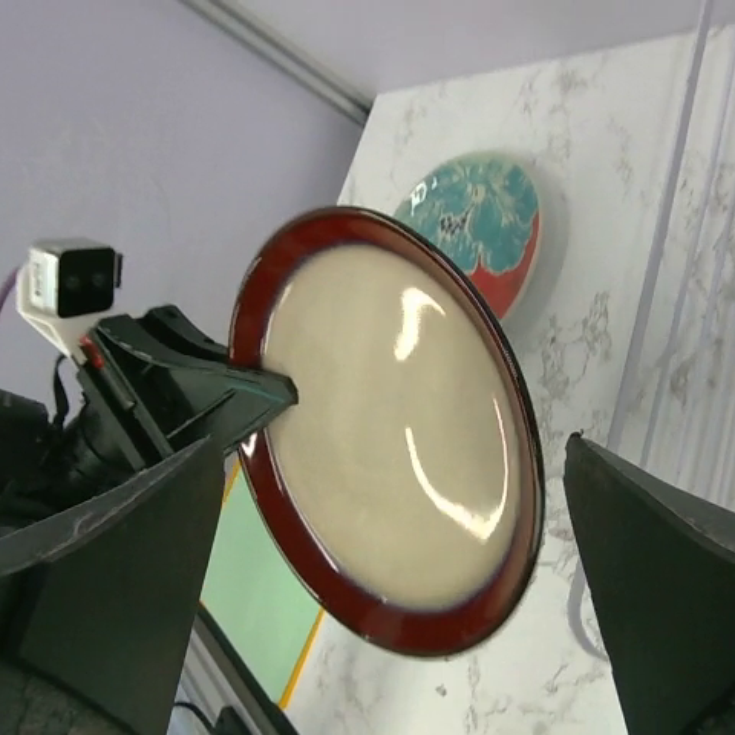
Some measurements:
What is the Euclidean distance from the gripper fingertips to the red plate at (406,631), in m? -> 0.157
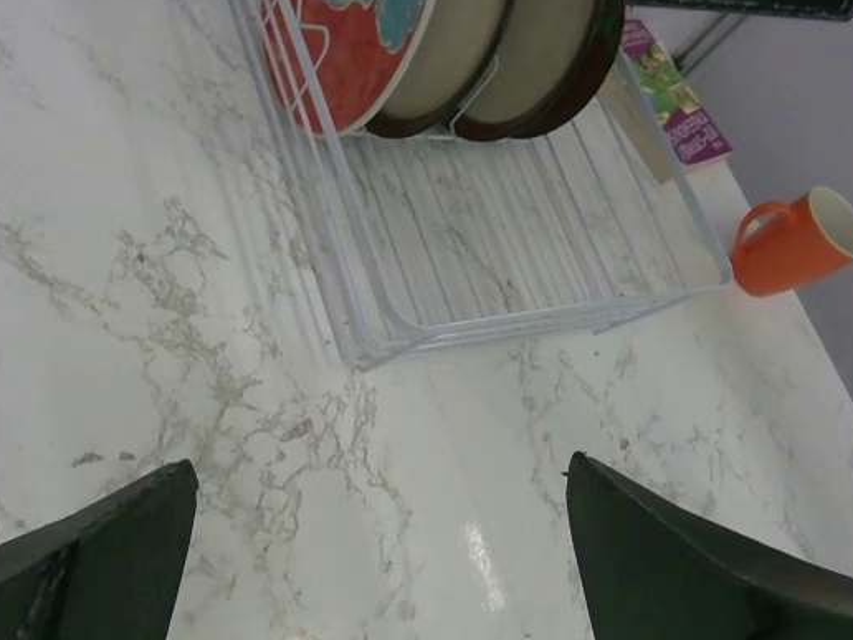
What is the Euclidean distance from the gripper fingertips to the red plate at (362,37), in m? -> 0.360
